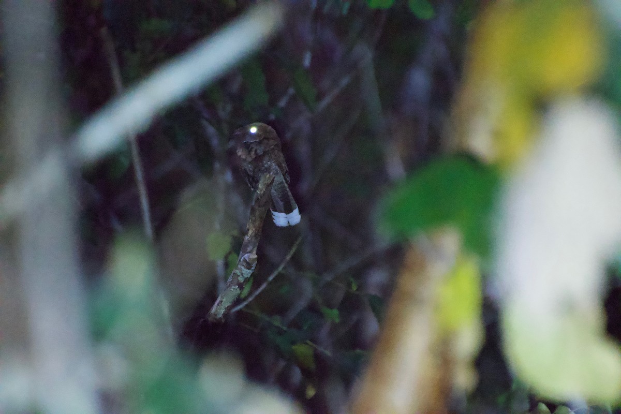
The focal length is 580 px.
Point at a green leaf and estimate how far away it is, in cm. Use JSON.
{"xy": [444, 202], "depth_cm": 47.1}
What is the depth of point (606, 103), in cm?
43.8
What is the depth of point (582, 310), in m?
0.509
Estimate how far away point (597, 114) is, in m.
0.448
